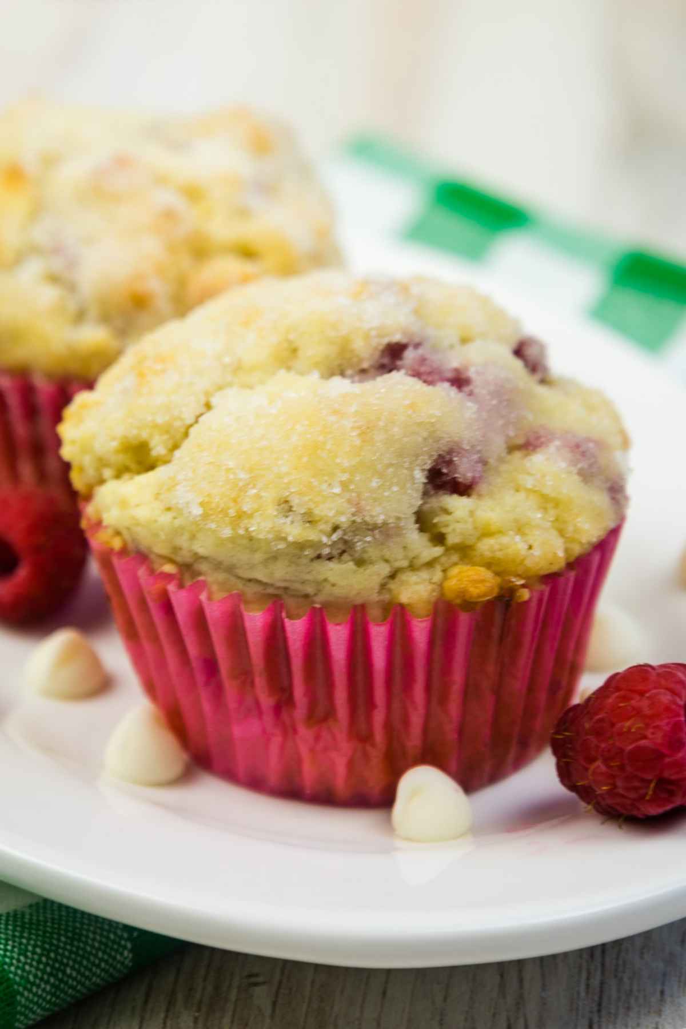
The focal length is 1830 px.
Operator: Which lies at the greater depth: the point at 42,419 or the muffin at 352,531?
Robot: The point at 42,419, it's more distant.
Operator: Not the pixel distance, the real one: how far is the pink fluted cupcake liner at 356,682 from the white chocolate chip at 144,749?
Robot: Around 3.1cm, point to point.
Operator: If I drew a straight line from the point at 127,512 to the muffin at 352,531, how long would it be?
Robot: 3.0cm or so.
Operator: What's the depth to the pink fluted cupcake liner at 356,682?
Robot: Depth: 22.7cm.
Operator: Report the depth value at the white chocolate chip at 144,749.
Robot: Close to 23.7cm.
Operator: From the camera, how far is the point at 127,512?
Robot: About 22.8cm from the camera.
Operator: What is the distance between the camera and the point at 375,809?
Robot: I'd estimate 23.5cm.
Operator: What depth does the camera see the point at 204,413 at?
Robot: 23.2cm or so.
